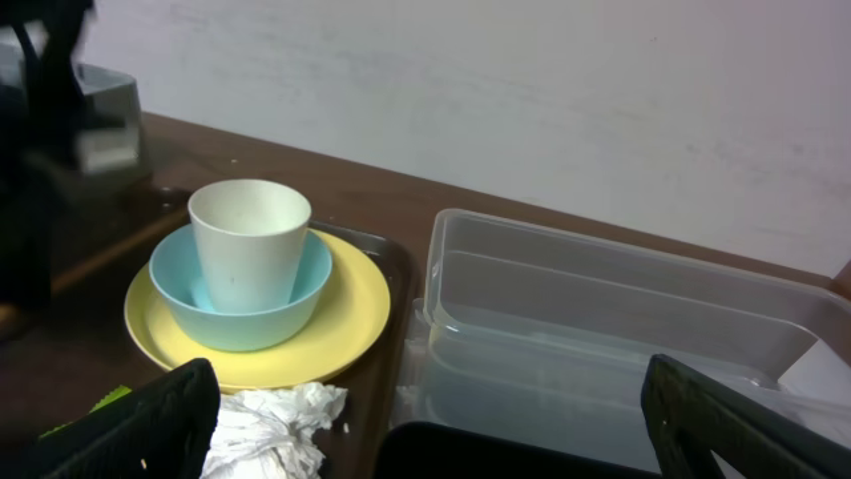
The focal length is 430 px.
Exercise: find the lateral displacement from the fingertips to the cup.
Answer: 0.123 m left
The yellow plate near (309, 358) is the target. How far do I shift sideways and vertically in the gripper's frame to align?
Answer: 0.077 m left / 0.123 m down
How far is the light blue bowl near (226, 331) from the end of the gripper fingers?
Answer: Approx. 0.221 m
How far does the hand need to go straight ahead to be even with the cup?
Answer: Approx. 0.212 m
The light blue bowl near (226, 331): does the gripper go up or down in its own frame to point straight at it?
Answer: Down
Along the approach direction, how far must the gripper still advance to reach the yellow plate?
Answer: Approx. 0.158 m
